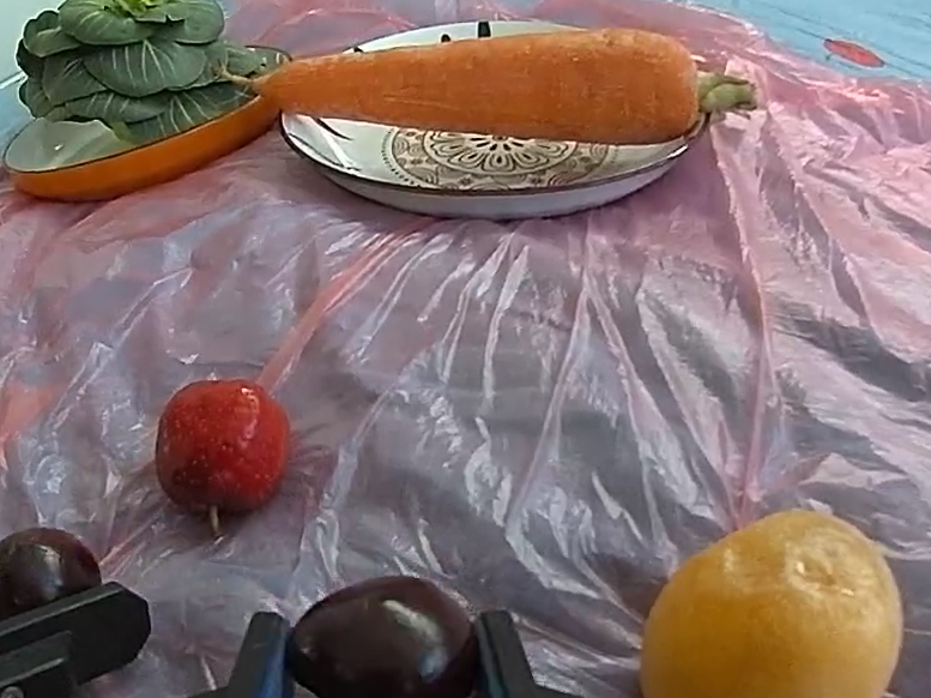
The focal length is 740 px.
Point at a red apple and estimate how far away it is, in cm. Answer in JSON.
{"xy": [223, 440], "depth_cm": 17.3}
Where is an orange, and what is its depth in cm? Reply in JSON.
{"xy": [769, 651], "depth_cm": 10.2}
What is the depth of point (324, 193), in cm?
27.7
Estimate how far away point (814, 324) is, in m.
0.18
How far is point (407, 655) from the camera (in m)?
0.10
